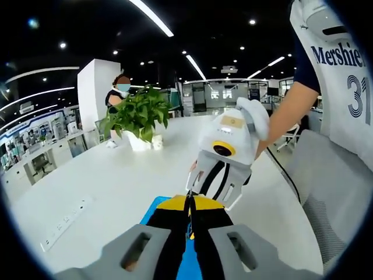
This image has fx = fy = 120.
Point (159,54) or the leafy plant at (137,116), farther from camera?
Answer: Point (159,54).
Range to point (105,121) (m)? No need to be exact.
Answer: ~0.50 m.
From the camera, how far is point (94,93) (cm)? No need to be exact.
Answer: ~217 cm.
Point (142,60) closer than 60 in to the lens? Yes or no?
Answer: No.
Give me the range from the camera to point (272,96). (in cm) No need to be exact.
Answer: ~393 cm.
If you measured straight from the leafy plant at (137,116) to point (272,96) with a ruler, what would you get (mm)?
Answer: ~5239 mm.
